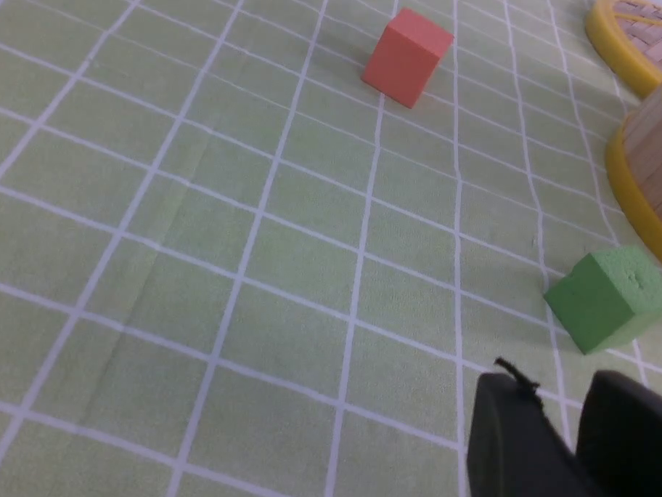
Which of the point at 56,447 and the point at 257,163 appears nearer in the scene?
the point at 56,447

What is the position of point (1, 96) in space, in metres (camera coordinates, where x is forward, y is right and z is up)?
(0.286, -0.146, 0.067)

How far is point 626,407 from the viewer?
103mm

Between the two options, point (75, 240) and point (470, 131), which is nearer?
point (75, 240)

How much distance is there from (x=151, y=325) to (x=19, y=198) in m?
0.075

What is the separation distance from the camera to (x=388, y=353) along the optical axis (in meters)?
0.276

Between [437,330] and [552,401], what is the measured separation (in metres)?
0.059

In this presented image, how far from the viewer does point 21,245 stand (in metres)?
0.241

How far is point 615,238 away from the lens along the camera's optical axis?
1.318 ft

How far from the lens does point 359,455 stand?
0.785 ft

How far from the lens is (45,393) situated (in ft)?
0.683

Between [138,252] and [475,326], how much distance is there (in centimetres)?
15.5

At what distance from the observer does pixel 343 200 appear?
33.0 centimetres

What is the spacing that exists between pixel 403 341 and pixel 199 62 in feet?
0.629

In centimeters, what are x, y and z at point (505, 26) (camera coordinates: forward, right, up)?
(56.3, 14.6, 18.6)

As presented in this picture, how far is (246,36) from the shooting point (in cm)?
39.5

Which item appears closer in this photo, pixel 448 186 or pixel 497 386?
pixel 497 386
